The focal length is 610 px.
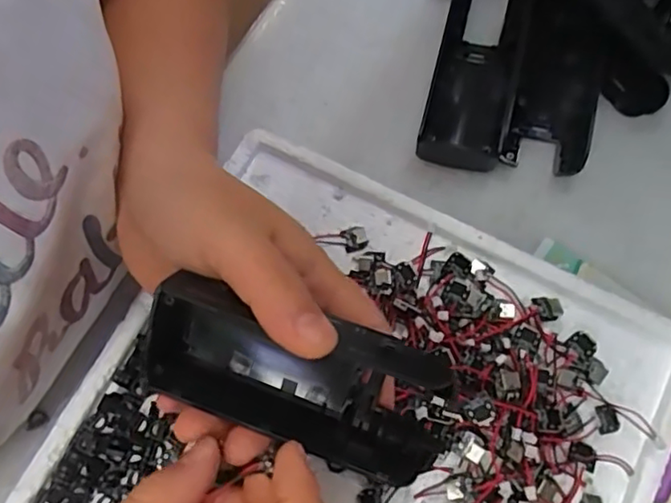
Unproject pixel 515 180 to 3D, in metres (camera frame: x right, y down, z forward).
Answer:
(0.101, -0.040, 0.349)

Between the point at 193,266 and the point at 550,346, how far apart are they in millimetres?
179

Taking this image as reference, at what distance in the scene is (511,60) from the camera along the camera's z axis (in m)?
0.36

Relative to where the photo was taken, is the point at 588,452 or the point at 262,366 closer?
the point at 262,366

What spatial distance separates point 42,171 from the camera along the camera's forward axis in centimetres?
21.7

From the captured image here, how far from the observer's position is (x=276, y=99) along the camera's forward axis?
14.30 inches

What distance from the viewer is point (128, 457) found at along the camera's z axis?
290 mm

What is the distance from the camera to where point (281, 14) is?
388mm

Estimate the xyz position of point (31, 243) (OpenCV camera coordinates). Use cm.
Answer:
(-11.2, -0.3, 22.1)

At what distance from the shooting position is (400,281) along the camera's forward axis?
30.8cm

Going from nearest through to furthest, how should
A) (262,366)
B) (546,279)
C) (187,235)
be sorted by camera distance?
(187,235) < (262,366) < (546,279)

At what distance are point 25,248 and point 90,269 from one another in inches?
1.92

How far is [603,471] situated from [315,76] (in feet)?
0.85

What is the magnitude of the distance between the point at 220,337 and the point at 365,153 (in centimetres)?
15.7

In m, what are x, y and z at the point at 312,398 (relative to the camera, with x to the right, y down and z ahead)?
(-0.009, 0.056, 0.236)

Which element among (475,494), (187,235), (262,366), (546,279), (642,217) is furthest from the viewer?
(642,217)

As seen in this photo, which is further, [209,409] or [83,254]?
[83,254]

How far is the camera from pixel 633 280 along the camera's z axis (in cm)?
33.4

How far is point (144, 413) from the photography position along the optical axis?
29.8cm

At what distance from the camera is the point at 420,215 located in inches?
12.66

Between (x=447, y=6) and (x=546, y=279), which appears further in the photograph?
(x=447, y=6)

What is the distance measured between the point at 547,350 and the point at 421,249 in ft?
0.25

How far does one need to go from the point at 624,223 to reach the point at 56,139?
0.29 m
